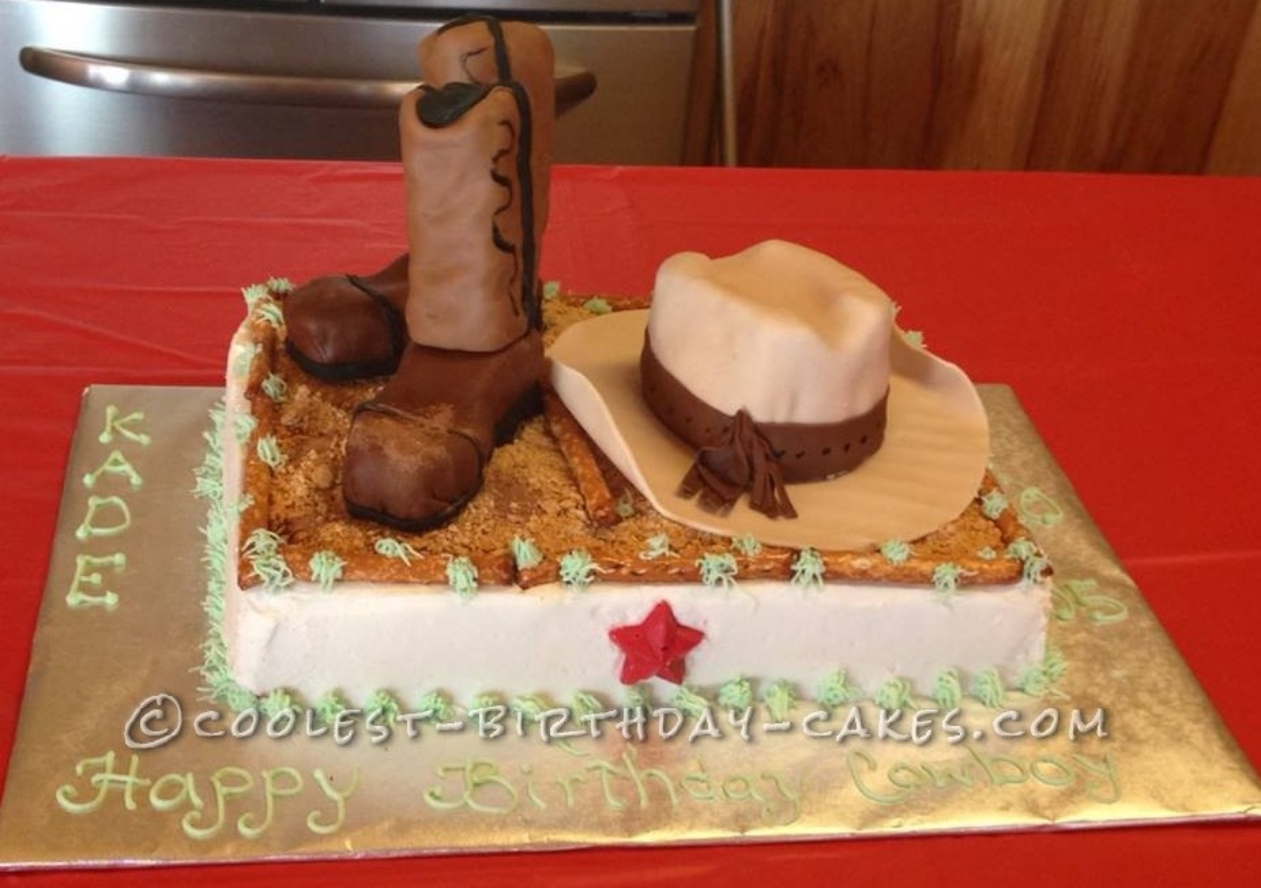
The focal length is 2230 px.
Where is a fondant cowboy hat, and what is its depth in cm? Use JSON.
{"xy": [775, 401], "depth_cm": 89.9}
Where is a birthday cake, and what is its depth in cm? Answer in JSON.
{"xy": [594, 467], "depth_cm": 92.5}
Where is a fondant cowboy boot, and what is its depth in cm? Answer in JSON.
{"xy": [456, 307], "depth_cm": 91.6}
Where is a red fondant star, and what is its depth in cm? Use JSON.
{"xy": [655, 646], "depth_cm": 89.0}
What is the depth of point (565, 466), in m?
0.939
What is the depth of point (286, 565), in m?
0.867
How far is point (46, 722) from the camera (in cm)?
88.6
